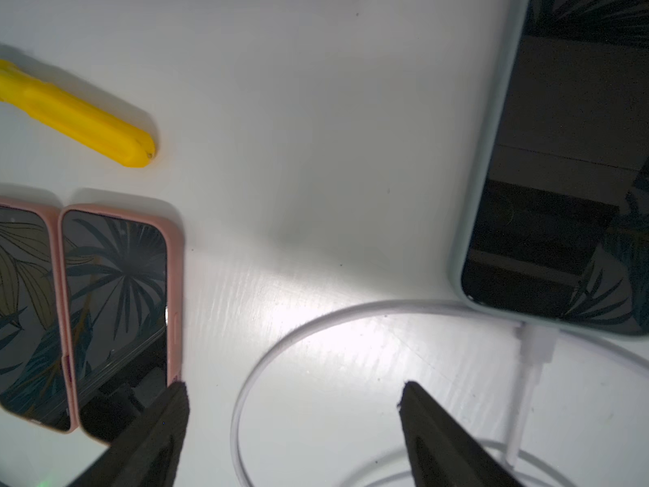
Question: What's the distance to the phone located at x=566, y=177 from the camera position?
Answer: About 108 millimetres.

Question: How much is the distance from pixel x=299, y=211 to the phone located at x=566, y=177?
Answer: About 100 millimetres.

Question: Is pixel x=141, y=315 more remote from the camera than pixel x=530, y=24? Write 1 for yes and 0 for no.
Answer: 1

Question: Tell me the distance between the camera and pixel x=299, y=211.
Answer: About 131 millimetres.

